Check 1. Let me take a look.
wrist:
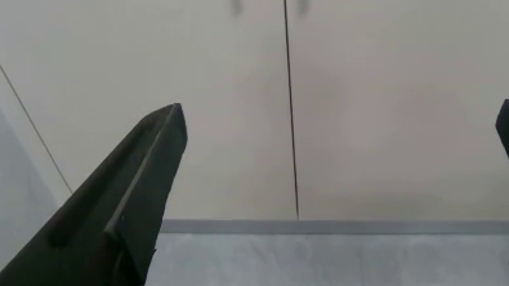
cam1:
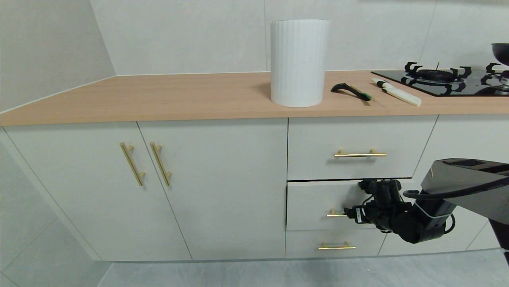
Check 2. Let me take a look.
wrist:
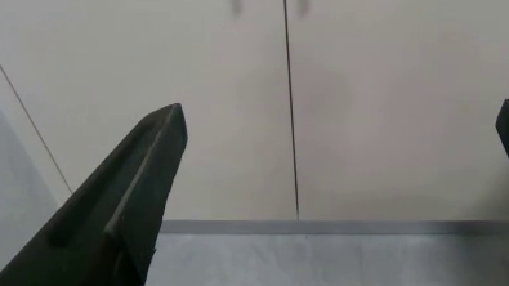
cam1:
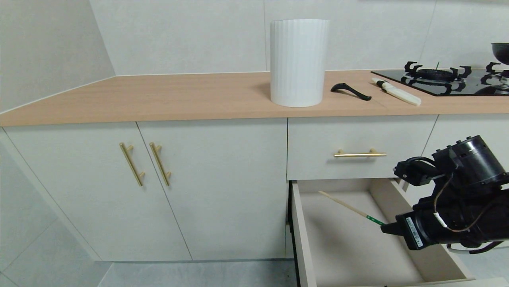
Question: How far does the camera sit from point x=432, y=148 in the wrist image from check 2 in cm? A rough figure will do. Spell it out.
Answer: sixty-four centimetres

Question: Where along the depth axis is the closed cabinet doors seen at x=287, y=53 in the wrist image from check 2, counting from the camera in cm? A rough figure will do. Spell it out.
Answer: fifty-six centimetres

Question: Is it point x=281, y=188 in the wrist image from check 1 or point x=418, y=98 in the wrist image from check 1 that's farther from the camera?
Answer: point x=281, y=188 in the wrist image from check 1

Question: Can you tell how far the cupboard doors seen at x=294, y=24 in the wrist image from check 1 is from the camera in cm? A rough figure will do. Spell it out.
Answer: fifty-three centimetres

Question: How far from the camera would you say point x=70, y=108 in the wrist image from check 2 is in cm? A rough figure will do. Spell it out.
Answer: sixty-six centimetres

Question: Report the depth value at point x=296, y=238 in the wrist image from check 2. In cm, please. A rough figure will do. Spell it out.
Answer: eighty-eight centimetres

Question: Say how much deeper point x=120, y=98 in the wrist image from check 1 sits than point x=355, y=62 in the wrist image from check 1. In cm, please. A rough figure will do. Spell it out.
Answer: eight centimetres

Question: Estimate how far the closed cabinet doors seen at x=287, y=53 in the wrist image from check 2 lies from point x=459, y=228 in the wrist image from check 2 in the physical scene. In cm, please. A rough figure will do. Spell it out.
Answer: fifty-five centimetres

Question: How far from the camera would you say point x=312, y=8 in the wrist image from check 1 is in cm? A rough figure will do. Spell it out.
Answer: fifty-one centimetres

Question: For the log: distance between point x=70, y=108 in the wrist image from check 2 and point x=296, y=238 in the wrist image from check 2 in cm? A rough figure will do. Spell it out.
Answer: forty-nine centimetres

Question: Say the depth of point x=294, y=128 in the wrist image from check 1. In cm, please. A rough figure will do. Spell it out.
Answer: sixty-four centimetres

